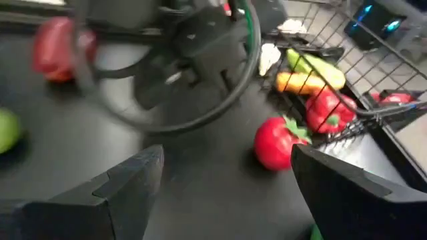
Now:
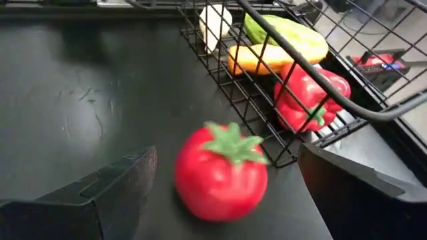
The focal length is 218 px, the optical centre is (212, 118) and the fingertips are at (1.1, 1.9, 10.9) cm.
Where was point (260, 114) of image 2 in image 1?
[297, 118]
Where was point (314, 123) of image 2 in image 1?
[332, 126]
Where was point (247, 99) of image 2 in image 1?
[290, 108]
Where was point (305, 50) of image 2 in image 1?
[330, 80]
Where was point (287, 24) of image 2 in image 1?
[318, 62]
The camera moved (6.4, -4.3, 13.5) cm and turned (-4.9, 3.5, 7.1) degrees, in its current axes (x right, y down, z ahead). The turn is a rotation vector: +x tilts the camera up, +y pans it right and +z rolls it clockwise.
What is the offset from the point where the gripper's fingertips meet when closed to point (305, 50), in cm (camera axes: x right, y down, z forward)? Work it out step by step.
In image 1: (330, 80)
Lens distortion: small
Corrected for the turn = (330, 80) rotated by (4.9, -3.5, -7.1) degrees = (309, 48)
Parallax in x = 309 - 305 = 4 px, too small to triangulate
Depth by eye ~ 26.8 cm
Right of the camera = (x - centre x) * depth / focal length = (305 - 212) * 26.8 / 218 = 11.4 cm
Down from the camera = (y - centre y) * depth / focal length = (50 - 118) * 26.8 / 218 = -8.4 cm
Offset = (right, down, depth) - fingertips = (11.4, -8.4, 26.8) - (1.1, 1.9, 10.9) = (10.3, -10.3, 15.9) cm
Between the fingers? no
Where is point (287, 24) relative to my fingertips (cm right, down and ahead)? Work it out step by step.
In image 1: (318, 62)
Lens distortion: small
Corrected for the turn = (318, 62) rotated by (4.9, -3.5, -7.1) degrees = (296, 31)
Parallax in x = 296 - 287 = 9 px, too small to triangulate
Depth by eye ~ 28.8 cm
Right of the camera = (x - centre x) * depth / focal length = (287 - 212) * 28.8 / 218 = 9.9 cm
Down from the camera = (y - centre y) * depth / focal length = (24 - 118) * 28.8 / 218 = -12.4 cm
Offset = (right, down, depth) - fingertips = (9.9, -12.4, 28.8) - (1.1, 1.9, 10.9) = (8.8, -14.3, 17.9) cm
Between the fingers? no
